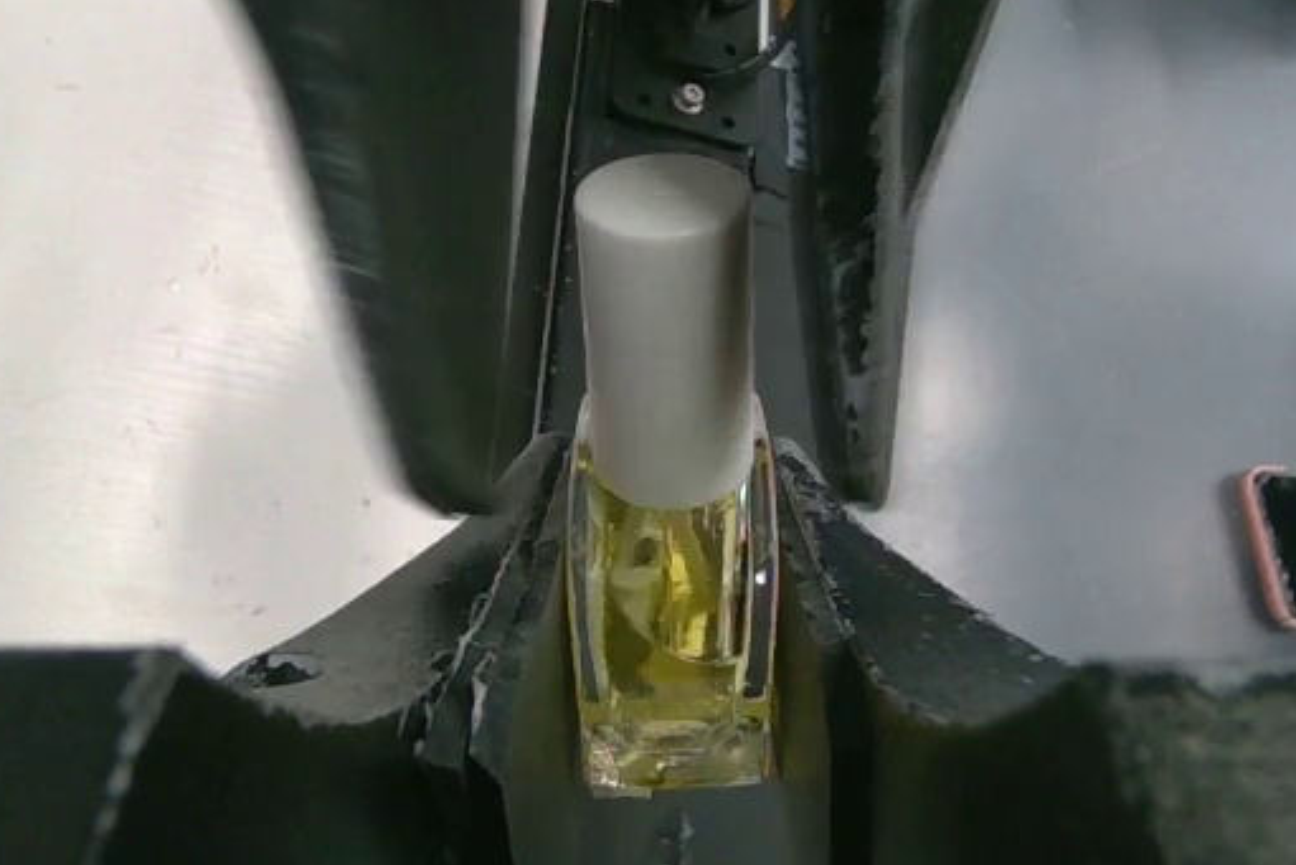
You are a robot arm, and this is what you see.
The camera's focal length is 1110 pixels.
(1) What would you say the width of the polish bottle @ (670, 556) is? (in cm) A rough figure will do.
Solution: About 2cm.
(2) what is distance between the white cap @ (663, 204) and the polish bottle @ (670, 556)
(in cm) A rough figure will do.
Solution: Roughly 4cm.
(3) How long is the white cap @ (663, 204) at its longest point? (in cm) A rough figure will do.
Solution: Looks like 3cm.
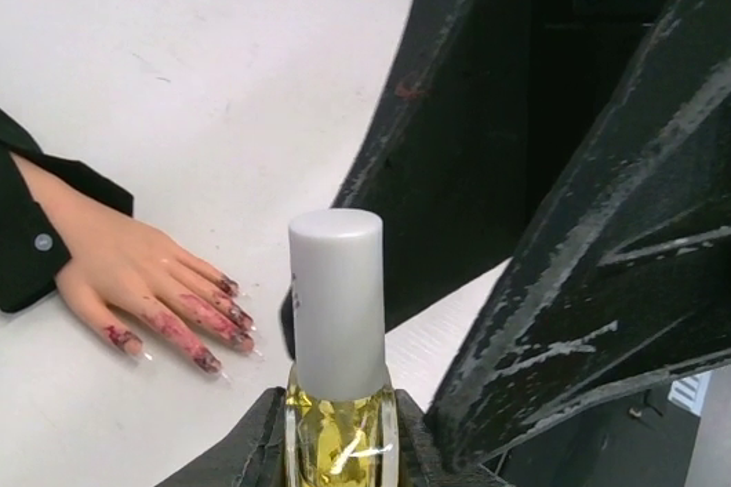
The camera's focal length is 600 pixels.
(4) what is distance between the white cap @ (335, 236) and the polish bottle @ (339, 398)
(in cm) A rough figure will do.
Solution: Roughly 3cm.
